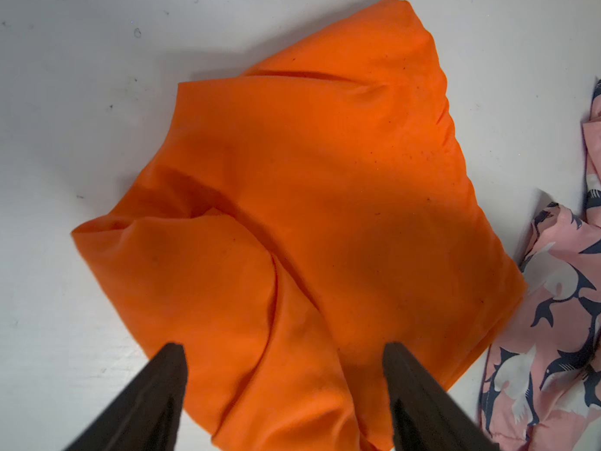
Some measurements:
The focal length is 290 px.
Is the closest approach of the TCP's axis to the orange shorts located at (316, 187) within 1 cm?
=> nope
